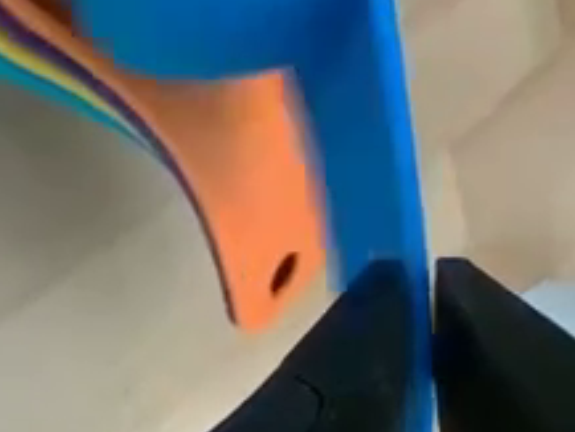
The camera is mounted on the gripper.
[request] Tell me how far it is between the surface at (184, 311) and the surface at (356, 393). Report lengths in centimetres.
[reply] About 16.4 cm.
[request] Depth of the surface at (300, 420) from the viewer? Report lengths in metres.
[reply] About 0.067 m.
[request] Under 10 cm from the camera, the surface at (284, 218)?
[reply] No.
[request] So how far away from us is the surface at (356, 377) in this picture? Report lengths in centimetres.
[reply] About 7.4 cm.
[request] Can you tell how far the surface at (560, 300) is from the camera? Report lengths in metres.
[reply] About 0.359 m.
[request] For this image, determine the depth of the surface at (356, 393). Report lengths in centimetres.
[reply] About 7.1 cm.
